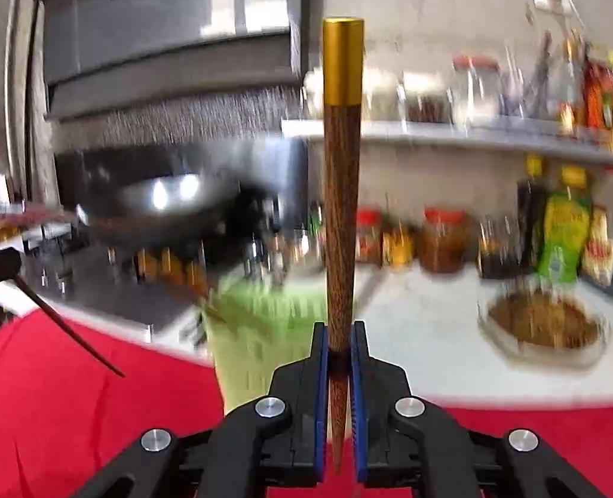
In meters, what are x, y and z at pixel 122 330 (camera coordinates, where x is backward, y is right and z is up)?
(-0.538, -0.302, -0.132)

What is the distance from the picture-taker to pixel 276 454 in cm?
6.7

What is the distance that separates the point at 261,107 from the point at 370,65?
0.855 ft

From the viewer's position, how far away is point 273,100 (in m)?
0.774

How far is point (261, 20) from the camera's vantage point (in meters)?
0.662

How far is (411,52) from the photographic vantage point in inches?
25.61

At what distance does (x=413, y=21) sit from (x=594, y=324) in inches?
26.08

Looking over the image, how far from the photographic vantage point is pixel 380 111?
2.036 ft

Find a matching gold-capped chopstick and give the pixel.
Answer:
[340, 195]

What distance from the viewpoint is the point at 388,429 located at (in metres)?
0.071

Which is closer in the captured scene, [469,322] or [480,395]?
[480,395]

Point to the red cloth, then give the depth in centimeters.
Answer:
(51, 409), 35.9 centimeters

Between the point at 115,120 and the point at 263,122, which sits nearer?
the point at 263,122

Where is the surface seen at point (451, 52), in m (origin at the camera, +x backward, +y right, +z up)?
(-0.623, 0.286, 0.398)

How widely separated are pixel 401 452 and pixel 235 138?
0.846 metres

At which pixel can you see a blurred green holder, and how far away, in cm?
(260, 338), 32.1 cm

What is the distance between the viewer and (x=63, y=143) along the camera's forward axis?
1.035 m

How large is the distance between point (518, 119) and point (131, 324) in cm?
75.0

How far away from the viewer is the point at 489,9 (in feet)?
1.844

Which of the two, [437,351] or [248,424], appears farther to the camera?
[437,351]
